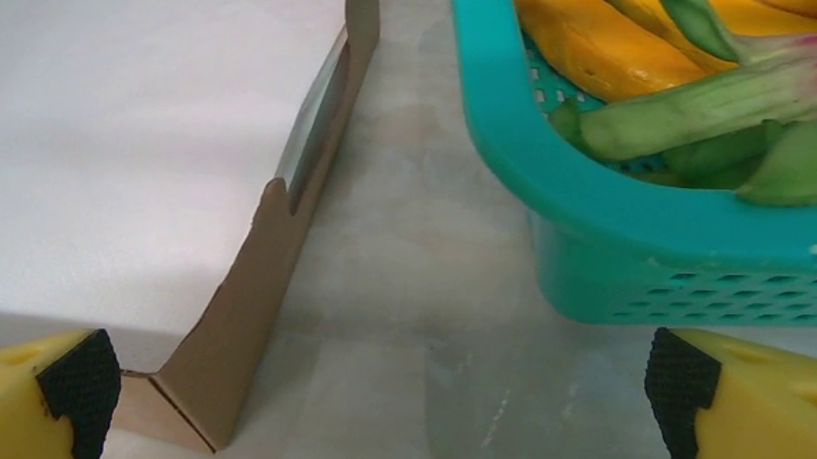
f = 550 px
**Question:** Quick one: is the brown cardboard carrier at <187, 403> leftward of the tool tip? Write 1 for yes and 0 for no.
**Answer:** 1

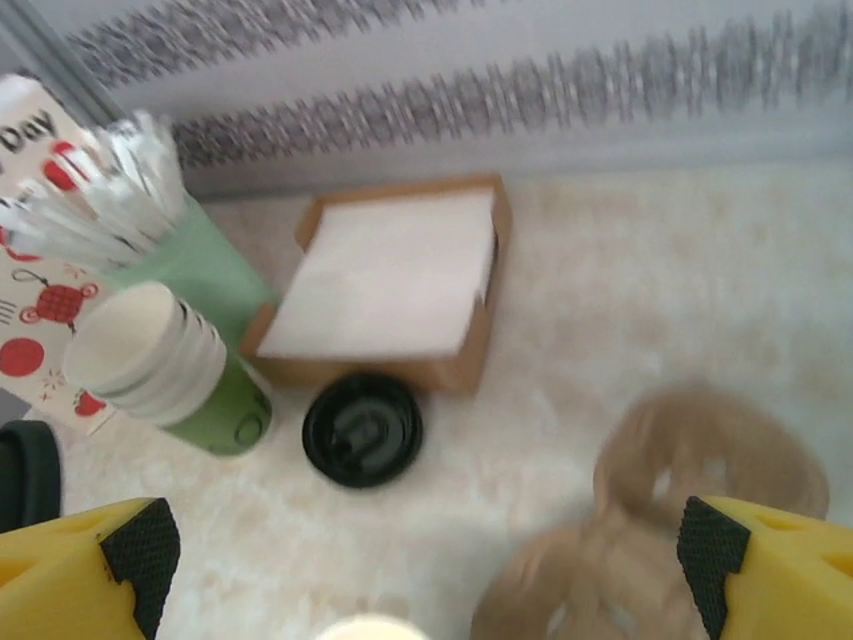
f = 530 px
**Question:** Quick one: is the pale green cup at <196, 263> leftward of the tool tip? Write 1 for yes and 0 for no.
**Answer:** 1

